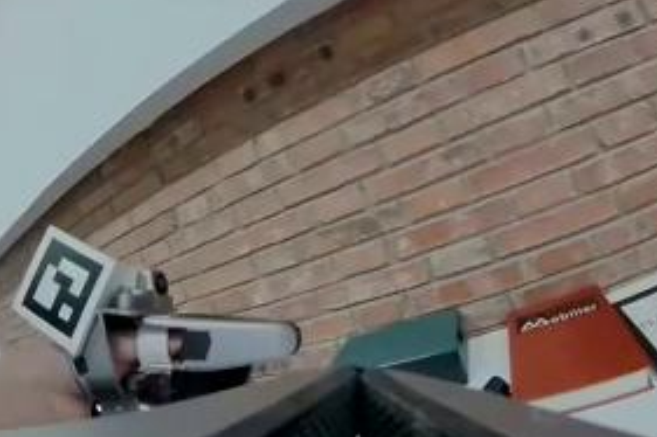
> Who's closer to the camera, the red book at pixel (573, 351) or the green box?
the red book
